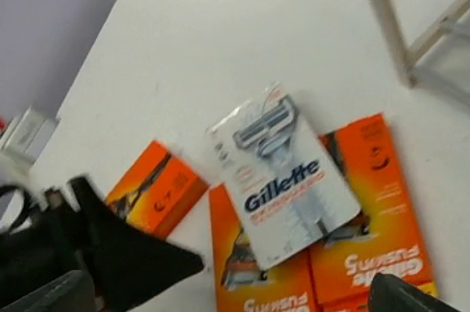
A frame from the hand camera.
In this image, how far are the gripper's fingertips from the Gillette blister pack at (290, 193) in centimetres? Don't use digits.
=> thirty-five centimetres
